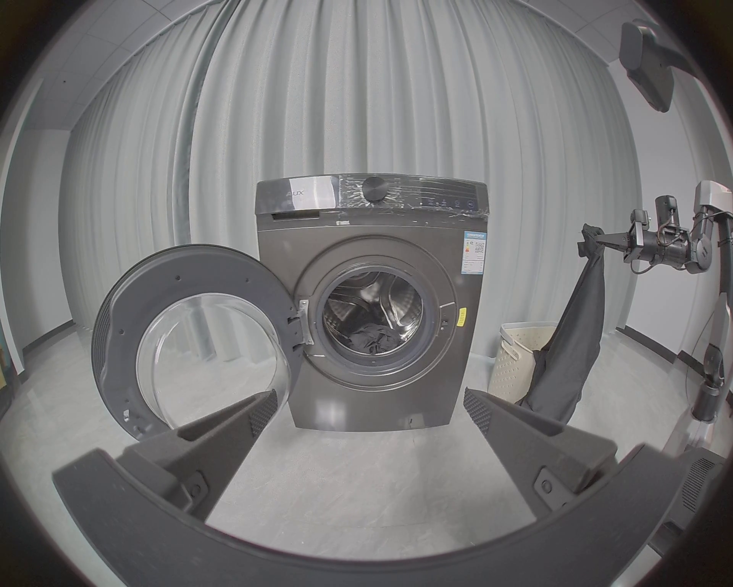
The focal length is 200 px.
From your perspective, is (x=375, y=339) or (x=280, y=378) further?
(x=375, y=339)

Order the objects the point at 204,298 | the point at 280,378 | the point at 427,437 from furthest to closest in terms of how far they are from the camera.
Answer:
the point at 427,437, the point at 280,378, the point at 204,298

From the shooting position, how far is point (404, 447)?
0.60 meters

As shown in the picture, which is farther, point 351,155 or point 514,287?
point 514,287

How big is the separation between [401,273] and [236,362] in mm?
434

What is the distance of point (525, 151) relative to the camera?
72.2cm

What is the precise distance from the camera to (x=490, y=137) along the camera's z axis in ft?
2.39

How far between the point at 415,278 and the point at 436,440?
61.9cm

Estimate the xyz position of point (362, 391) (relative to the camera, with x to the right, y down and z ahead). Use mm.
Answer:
(-14, 315, 593)

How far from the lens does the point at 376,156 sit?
0.84 m

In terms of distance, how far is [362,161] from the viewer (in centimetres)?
83.9

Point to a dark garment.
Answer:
(577, 343)

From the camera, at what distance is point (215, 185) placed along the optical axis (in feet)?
2.53

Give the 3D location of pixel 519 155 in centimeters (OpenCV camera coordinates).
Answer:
(78.1, -70.4, 73.0)

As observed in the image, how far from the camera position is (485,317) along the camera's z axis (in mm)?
1030

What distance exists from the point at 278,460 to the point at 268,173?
118.4 cm

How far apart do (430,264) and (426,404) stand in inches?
18.98

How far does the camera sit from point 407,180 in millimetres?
426
